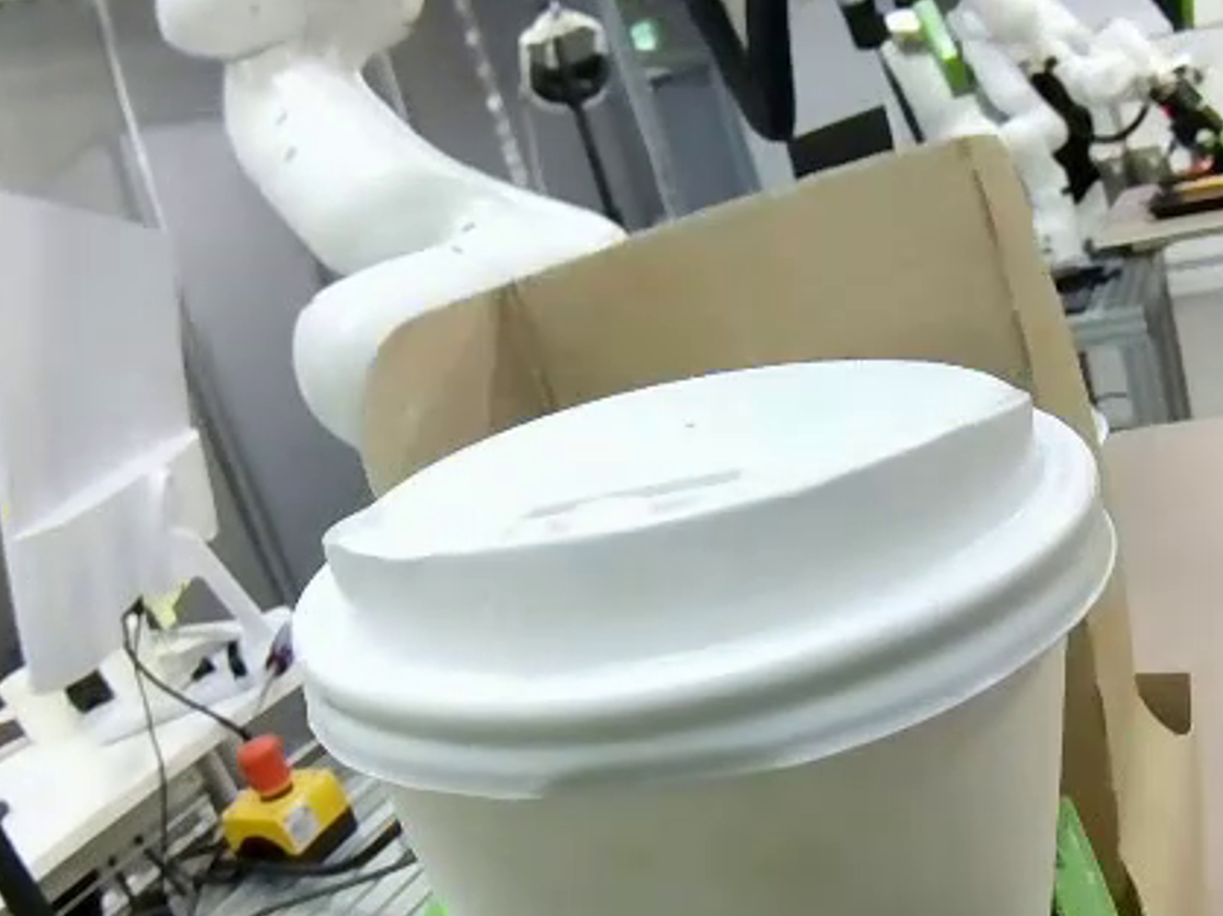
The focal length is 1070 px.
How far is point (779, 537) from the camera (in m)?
0.07
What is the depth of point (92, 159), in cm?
274.6
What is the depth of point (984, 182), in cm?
13.6
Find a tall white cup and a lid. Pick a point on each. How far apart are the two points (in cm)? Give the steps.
Tall white cup: pixel (694, 659), depth: about 7.3 cm
Lid: pixel (727, 572), depth: about 7.3 cm
Gap across the image: about 0.6 cm
Depth gap = 7.3 - 7.3 = 0.0 cm
Straight-line distance = sqrt(gap across the image^2 + depth gap^2) = sqrt(0.6^2 + 0.0^2) = 0.6 cm
